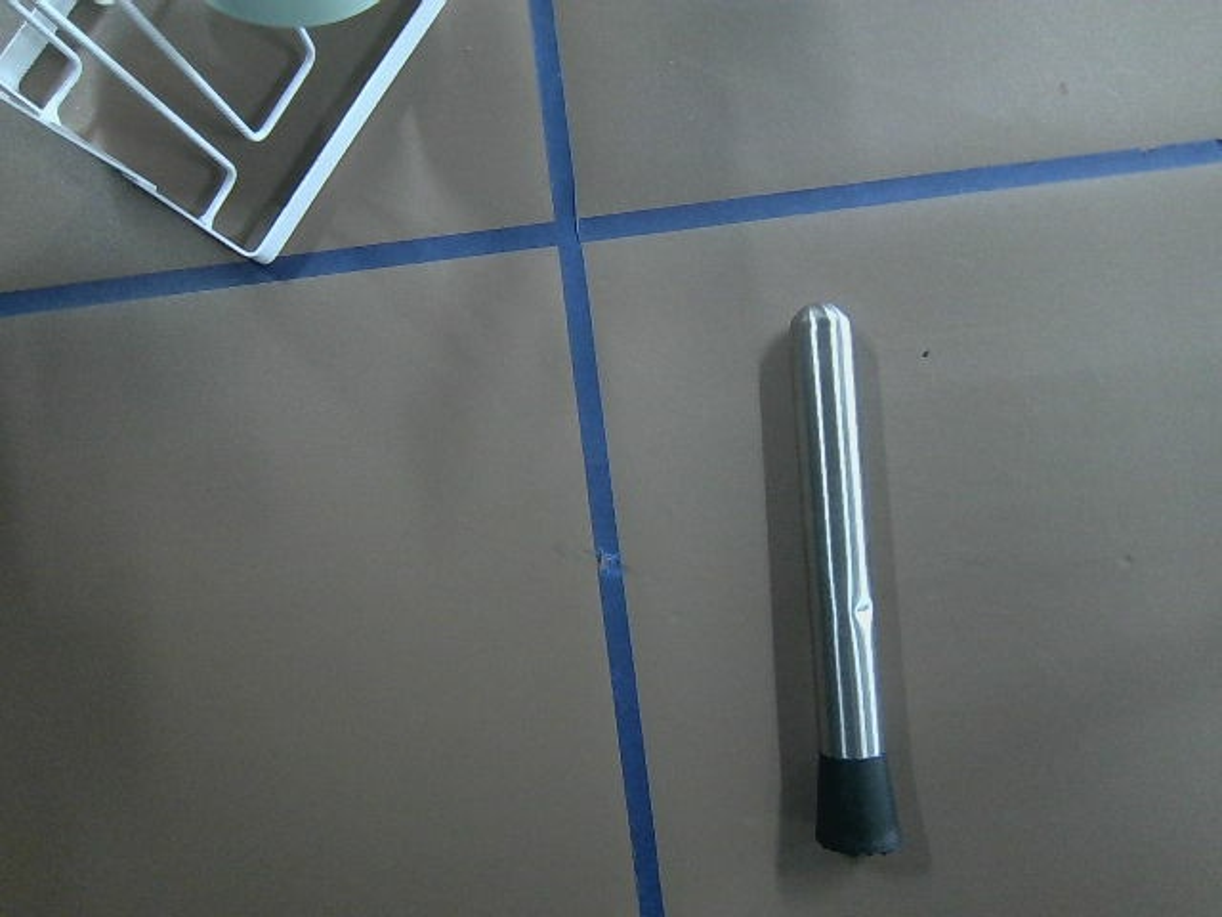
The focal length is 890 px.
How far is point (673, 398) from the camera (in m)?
0.357
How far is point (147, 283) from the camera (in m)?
0.360
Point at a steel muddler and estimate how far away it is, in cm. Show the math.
Location: (841, 575)
Edge pixels: (829, 305), (858, 857)
Size in pixels = √((858 - 829)² + (857 - 305)²) = 553 px
Real size ≈ 21.2 cm
Depth = focal length · real size / size in pixels = 890 · 21.2 / 553 = 34.1 cm
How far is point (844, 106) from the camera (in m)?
0.358
